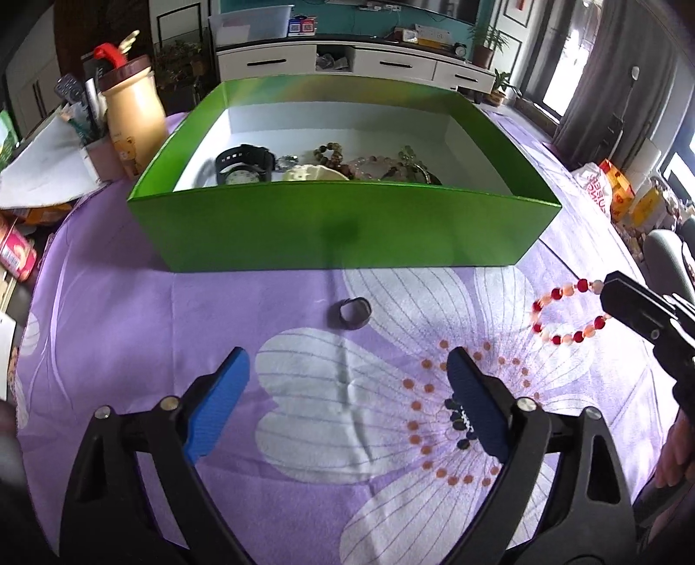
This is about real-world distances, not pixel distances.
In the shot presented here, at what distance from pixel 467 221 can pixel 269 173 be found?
0.533 feet

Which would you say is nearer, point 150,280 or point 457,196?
point 457,196

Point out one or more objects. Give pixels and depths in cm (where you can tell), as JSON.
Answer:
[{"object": "red-and-pink bead bracelet", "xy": [565, 315]}, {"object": "green box", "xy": [348, 226], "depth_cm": 14.5}, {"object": "worktop", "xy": [130, 330], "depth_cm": 13.7}, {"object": "watch", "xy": [243, 167]}, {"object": "dark ring", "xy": [354, 315]}]

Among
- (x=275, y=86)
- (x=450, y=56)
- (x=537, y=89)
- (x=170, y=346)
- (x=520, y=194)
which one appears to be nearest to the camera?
(x=170, y=346)

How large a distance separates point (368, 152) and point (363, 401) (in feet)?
0.781

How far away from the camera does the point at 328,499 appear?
10.3cm

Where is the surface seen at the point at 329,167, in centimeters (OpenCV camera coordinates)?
(-1.7, -9.9, 23.0)

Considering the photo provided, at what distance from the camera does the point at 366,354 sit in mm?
151

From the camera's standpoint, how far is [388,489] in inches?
4.25

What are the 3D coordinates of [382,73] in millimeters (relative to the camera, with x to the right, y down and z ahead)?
(238, -1355, 1408)

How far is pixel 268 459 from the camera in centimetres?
11.2

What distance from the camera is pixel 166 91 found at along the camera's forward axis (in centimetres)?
101.7

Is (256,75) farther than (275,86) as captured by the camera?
Yes

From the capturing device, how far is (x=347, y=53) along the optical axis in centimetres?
130.3

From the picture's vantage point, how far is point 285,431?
12.3 cm

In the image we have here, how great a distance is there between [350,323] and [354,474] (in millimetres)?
89

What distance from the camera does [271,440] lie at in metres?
0.119

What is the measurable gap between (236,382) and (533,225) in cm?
20.2
